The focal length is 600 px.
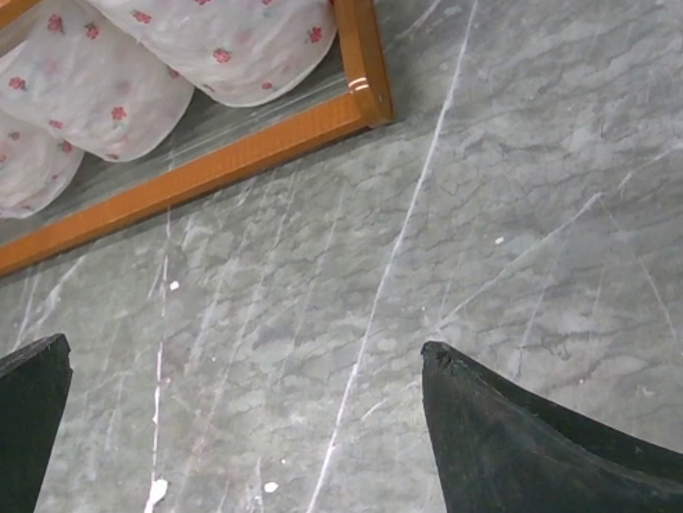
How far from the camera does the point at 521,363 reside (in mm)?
279

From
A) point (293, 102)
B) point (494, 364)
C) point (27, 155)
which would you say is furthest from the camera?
point (27, 155)

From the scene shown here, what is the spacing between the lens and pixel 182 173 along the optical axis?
1.218 feet

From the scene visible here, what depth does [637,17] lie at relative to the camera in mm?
300

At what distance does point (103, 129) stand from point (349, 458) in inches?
9.60

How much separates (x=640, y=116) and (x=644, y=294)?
8.0 centimetres

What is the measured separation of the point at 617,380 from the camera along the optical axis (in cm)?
26.2

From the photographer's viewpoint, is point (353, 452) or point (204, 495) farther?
point (204, 495)

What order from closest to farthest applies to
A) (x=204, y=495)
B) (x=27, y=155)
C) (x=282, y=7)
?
(x=282, y=7) → (x=204, y=495) → (x=27, y=155)

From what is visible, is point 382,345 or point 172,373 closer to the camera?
point 382,345

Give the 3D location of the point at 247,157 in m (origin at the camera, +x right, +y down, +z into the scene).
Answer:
(-0.056, -0.058, 0.351)

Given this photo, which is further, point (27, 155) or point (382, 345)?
point (27, 155)

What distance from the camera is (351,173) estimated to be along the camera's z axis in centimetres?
34.6

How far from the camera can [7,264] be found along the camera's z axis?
0.43m

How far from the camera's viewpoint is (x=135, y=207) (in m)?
0.38

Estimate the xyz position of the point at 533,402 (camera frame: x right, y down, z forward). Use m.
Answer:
(0.032, 0.025, 0.105)

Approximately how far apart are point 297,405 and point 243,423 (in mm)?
36

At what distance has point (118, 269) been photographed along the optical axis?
40.9 cm

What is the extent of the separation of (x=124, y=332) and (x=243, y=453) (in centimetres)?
12.7

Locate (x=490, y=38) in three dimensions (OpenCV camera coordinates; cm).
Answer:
(7.6, -11.4, 33.0)

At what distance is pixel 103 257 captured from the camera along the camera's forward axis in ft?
1.38

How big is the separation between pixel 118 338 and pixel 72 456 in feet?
0.28

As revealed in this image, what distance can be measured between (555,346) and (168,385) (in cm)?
22.2
